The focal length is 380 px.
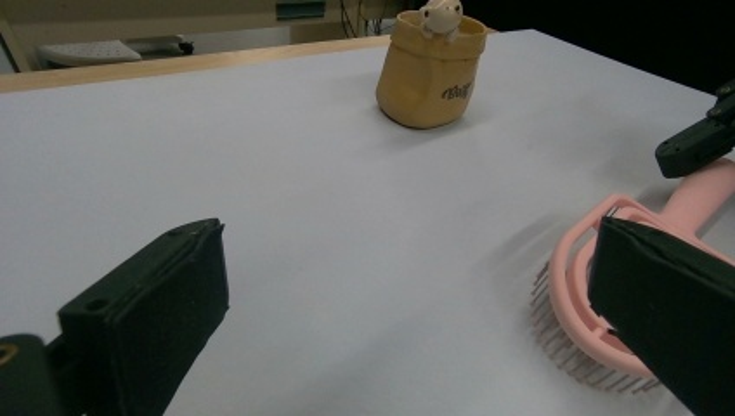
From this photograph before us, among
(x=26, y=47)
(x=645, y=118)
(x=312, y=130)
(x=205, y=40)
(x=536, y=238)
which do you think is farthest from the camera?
(x=205, y=40)

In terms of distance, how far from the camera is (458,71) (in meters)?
0.295

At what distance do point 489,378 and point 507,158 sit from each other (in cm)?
19.1

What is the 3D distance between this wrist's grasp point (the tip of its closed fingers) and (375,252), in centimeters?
9.4

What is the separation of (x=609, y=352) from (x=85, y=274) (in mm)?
228

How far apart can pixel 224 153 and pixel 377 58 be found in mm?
265

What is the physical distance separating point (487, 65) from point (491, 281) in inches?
14.50

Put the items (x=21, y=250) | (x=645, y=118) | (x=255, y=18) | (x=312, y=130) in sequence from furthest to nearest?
(x=255, y=18) > (x=645, y=118) > (x=312, y=130) > (x=21, y=250)

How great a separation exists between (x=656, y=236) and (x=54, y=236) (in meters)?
0.242

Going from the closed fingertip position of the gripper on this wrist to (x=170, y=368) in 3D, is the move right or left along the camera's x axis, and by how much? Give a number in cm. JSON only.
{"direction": "left", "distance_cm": 4.5}

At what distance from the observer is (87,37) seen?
3.683ft

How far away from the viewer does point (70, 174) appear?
0.224 m

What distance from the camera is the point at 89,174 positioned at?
0.226m

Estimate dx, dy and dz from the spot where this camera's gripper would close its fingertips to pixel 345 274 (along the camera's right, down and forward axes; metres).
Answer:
(-0.021, 0.028, 0.078)

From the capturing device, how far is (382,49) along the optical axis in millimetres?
480

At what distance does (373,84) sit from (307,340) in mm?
294

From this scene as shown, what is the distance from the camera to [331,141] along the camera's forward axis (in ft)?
0.947

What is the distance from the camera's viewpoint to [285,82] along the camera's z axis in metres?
0.364

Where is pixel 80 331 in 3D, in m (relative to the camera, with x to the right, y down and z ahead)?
(-0.039, 0.017, 0.051)

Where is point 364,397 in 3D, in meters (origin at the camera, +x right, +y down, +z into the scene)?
(0.000, 0.074, 0.145)

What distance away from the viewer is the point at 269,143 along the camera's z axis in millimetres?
277

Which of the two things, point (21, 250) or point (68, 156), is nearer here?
point (21, 250)

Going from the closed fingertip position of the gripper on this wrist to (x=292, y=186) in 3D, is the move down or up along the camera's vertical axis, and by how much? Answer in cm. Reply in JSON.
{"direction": "up", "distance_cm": 2.0}

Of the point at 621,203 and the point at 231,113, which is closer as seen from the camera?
the point at 621,203

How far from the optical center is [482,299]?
0.620ft

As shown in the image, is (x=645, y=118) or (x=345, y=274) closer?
(x=345, y=274)

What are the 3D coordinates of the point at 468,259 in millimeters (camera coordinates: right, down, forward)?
(57, 29, 209)
